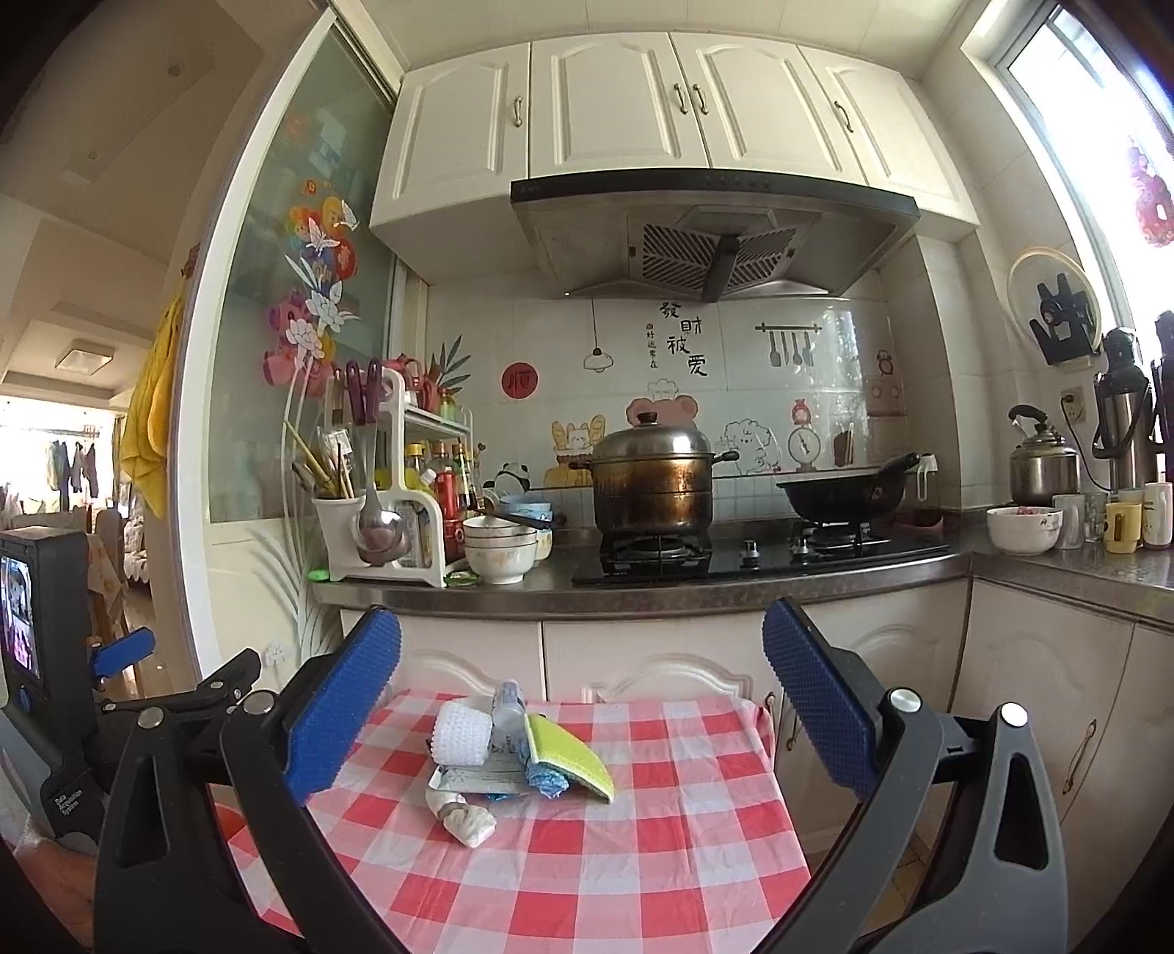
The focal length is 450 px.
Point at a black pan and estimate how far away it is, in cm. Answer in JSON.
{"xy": [862, 498], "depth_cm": 75.1}
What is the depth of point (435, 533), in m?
0.714
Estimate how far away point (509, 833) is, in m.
0.363
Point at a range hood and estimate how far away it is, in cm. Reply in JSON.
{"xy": [621, 233], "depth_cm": 92.6}
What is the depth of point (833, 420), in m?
1.140
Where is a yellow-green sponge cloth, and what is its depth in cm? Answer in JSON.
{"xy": [552, 746], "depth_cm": 42.1}
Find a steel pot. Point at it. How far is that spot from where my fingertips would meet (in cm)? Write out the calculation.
Where the fingertips would meet: pixel (584, 602), depth ≈ 12.9 cm
Steel pot: pixel (650, 472), depth ≈ 83.8 cm
Forward = object depth - fingertip depth = 83.8 - 12.9 = 70.9 cm
Right of the fingertips ≈ 13.0 cm
Down from the fingertips ≈ -4.8 cm
Straight-line distance = sqrt(forward^2 + right^2 + down^2) = sqrt(70.9^2 + 13.0^2 + (-4.8)^2) = 72.2 cm
